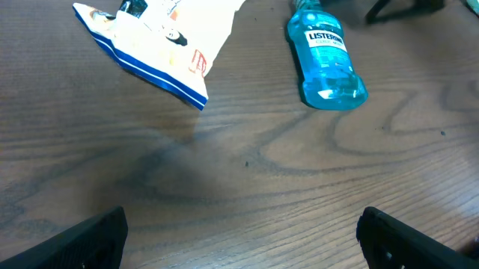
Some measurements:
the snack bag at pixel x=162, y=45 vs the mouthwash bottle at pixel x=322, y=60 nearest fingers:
the snack bag
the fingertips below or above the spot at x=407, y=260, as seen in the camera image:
above
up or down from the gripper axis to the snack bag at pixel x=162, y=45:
up
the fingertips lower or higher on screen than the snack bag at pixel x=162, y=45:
lower
